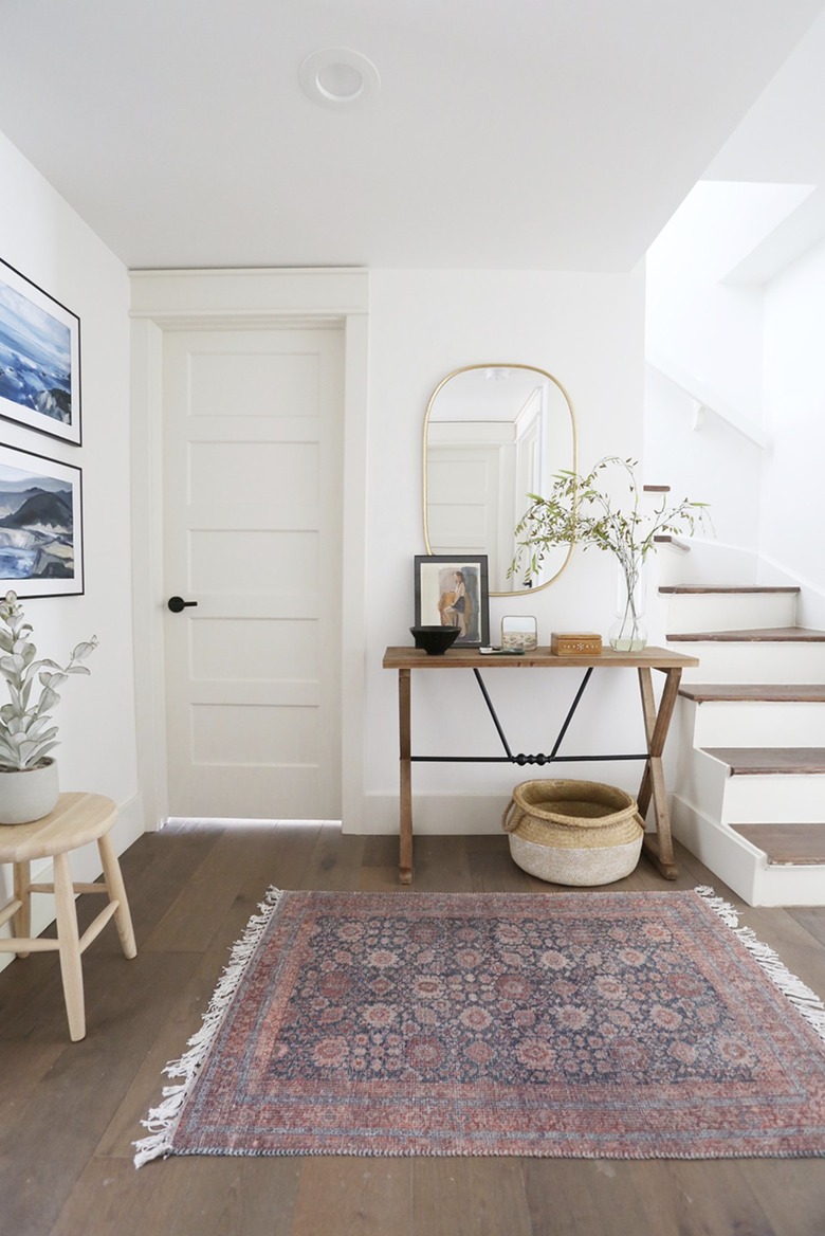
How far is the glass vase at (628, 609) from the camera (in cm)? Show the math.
Edges: (620, 565), (620, 652)
Actual size ~ 34.1 cm
Size in the image = 652 - 565 = 87 px
Focal length ~ 660 px
Distance from the camera = focal length * actual size / size in the image = 660 * 34.1 / 87 = 258.7 cm
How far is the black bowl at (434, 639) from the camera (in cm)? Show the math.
Edges: (411, 634), (459, 634)
Actual size ~ 17.4 cm
Size in the image = 459 - 411 = 48 px
Distance from the camera = focal length * actual size / size in the image = 660 * 17.4 / 48 = 239.2 cm
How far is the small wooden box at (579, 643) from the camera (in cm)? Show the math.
Edges: (550, 644), (602, 644)
Actual size ~ 19.1 cm
Size in the image = 602 - 550 = 52 px
Distance from the camera = focal length * actual size / size in the image = 660 * 19.1 / 52 = 242.4 cm
